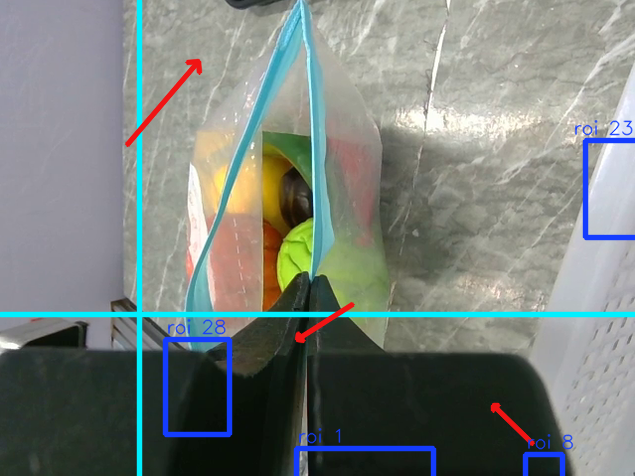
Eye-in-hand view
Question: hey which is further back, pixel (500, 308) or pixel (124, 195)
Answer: pixel (124, 195)

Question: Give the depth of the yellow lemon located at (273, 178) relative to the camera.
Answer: around 25.8 cm

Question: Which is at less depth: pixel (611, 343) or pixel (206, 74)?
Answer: pixel (611, 343)

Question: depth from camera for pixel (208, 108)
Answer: around 43.6 cm

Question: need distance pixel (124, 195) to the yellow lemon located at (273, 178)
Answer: around 45.5 cm

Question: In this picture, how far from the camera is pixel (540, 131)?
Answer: around 21.9 cm

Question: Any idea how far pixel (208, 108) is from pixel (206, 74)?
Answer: around 3.8 cm

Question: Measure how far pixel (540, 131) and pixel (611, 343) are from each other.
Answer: around 12.4 cm

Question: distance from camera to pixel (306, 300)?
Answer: around 11.6 cm

